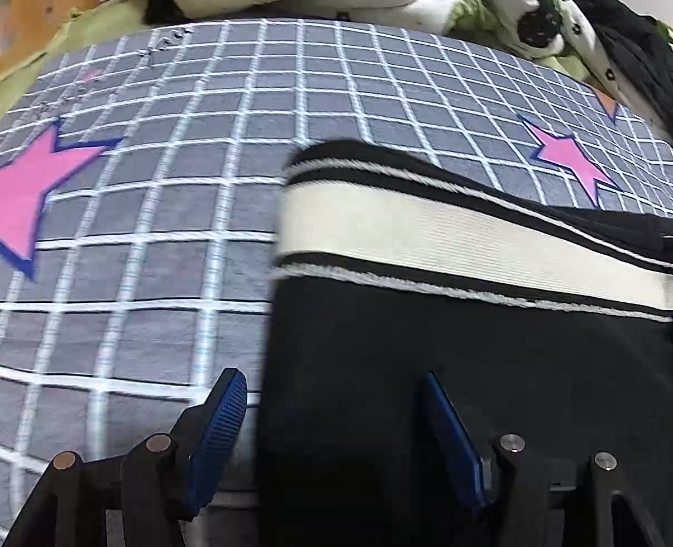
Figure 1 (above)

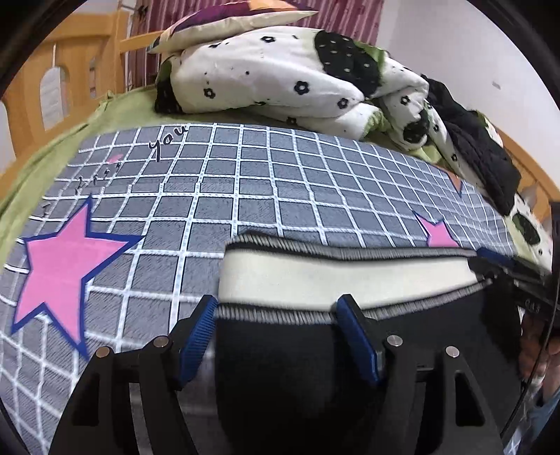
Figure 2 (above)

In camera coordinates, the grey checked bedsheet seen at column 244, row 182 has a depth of 239 mm.
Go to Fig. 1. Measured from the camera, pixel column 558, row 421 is 110 mm away.
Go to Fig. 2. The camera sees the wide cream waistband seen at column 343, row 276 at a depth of 128 mm.
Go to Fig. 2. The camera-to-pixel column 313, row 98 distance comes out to 316 mm.
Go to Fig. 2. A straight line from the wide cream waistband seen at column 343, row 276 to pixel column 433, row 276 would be 96 mm long.
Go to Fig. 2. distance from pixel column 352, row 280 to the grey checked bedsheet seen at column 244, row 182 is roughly 168 mm
